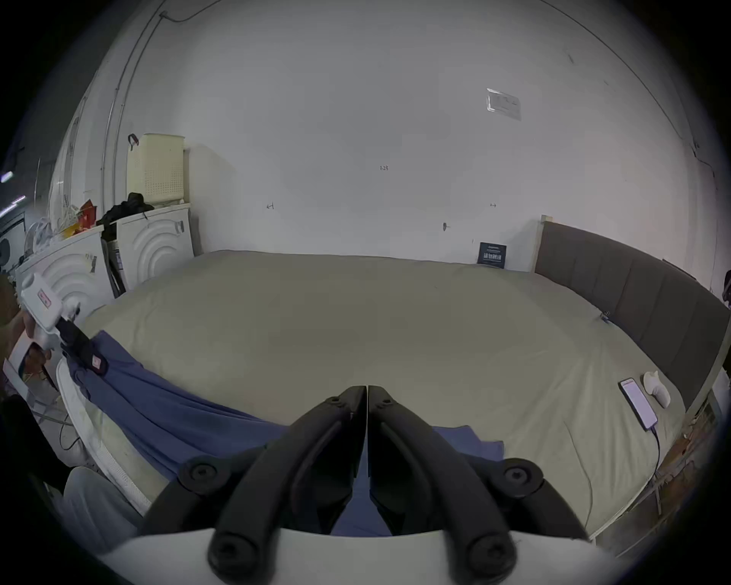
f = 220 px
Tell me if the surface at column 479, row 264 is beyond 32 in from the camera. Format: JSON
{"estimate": true}

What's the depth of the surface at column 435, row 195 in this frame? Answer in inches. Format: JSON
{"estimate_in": 39.6}

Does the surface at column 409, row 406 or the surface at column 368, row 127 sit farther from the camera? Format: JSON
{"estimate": "surface at column 368, row 127"}

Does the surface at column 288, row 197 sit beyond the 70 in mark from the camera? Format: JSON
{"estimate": false}

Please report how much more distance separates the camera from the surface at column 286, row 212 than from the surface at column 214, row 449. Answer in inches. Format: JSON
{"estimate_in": 36.9}

